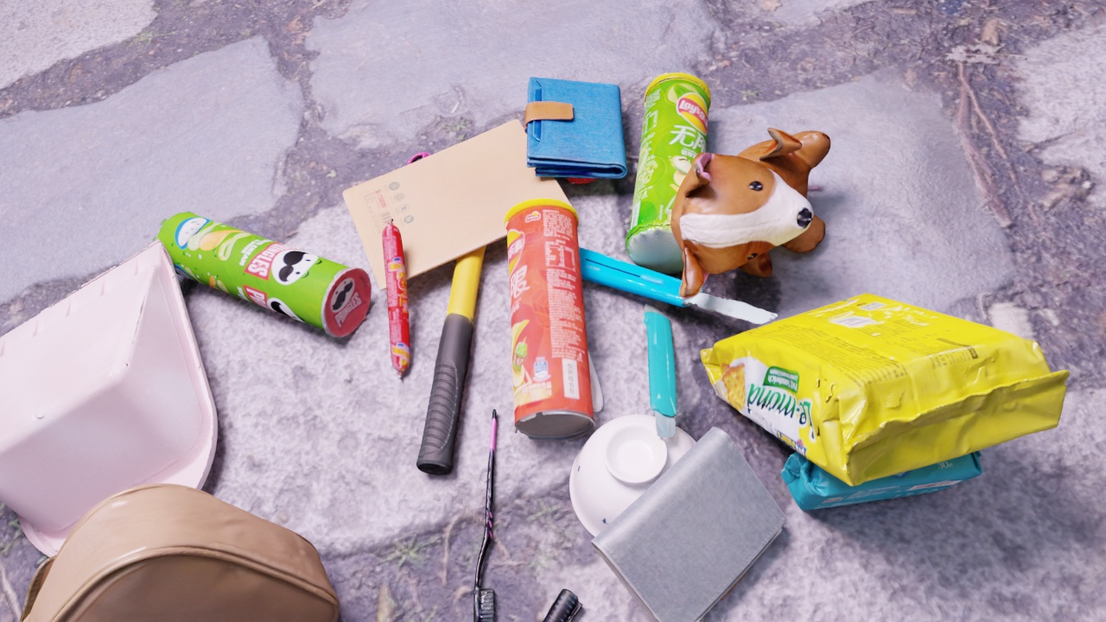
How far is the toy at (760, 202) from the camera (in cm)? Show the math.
Opposite edges: (768, 128), (768, 276)
Actual size ~ 13.0 cm
Size in pixels = 276 - 128 = 148 px
Focal length ~ 790 px
Depth = focal length * actual size / size in pixels = 790 * 13.0 / 148 = 69.4 cm
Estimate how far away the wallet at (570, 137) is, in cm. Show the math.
Opposite edges: (576, 81), (576, 177)
Actual size ~ 10.2 cm
Size in pixels = 177 - 81 = 96 px
Depth = focal length * actual size / size in pixels = 790 * 10.2 / 96 = 83.9 cm
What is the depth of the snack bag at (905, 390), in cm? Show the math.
Opposite edges: (700, 353), (1067, 376)
Actual size ~ 27.0 cm
Size in pixels = sqrt((1067 - 700)**2 + (376 - 353)**2) = 368 px
Depth = focal length * actual size / size in pixels = 790 * 27.0 / 368 = 58.0 cm
